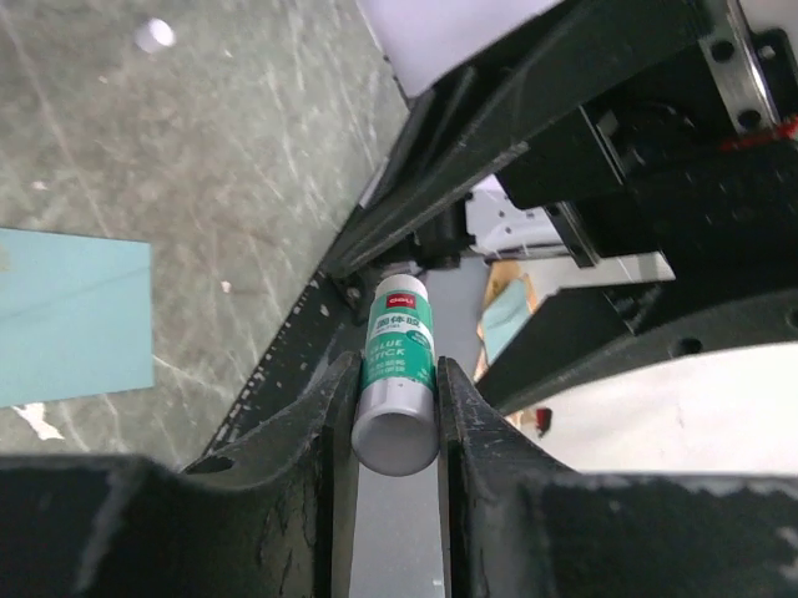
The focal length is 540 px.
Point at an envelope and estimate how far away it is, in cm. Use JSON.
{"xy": [24, 304], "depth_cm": 33.8}
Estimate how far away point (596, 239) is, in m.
0.217
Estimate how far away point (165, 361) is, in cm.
42.1
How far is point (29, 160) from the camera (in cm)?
34.7
